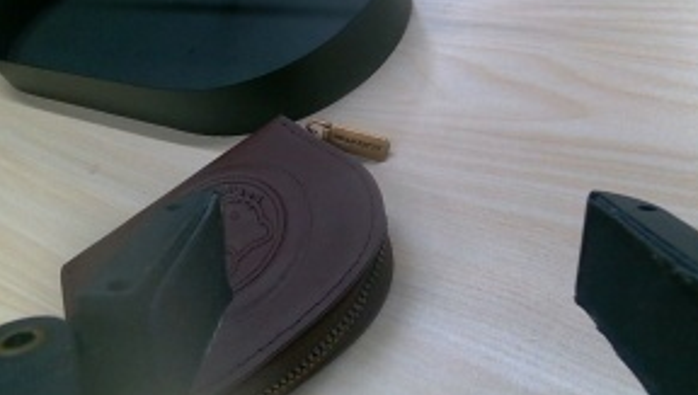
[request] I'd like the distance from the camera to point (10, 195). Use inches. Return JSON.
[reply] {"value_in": 10.4}
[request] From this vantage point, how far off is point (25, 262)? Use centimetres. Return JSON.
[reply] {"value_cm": 23.2}
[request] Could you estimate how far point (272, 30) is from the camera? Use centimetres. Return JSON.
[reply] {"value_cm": 28.0}
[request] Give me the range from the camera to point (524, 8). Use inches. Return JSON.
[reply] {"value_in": 9.4}
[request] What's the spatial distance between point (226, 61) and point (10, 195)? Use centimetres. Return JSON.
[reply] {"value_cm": 12.7}
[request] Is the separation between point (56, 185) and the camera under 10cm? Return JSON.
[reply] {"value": false}
